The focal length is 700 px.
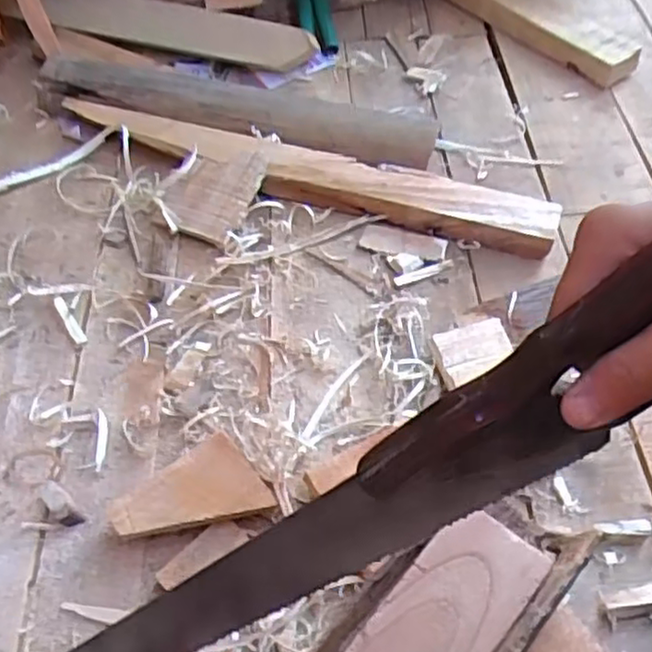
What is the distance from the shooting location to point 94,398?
0.552m

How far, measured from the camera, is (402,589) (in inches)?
15.10

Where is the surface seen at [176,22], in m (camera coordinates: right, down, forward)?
(-0.173, -0.351, 0.817)

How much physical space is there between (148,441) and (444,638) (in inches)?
10.41

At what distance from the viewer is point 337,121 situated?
722mm

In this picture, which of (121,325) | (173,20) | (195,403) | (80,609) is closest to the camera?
(80,609)

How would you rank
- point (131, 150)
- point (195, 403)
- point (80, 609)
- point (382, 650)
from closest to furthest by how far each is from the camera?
point (382, 650), point (80, 609), point (195, 403), point (131, 150)

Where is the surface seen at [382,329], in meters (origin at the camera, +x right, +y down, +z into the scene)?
(0.047, 0.003, 0.582)

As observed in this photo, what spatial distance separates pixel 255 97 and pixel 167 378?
35.4cm

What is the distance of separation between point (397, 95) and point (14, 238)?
43.7 cm

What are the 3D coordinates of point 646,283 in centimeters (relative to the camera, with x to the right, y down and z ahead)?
(10.7, -1.4, 23.5)

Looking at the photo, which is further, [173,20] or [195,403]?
[173,20]

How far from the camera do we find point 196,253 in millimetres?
656

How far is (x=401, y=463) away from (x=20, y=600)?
1.055 ft

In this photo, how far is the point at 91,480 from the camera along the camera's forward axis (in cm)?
51.0

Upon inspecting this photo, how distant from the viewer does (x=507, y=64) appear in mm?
827

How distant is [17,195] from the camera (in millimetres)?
700

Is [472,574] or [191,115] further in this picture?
[191,115]

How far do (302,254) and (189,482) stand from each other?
9.91 inches

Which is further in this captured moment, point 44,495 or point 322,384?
point 322,384

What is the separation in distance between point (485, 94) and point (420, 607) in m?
0.606

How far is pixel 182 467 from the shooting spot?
1.572 ft

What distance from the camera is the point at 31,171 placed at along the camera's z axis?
71.9 cm
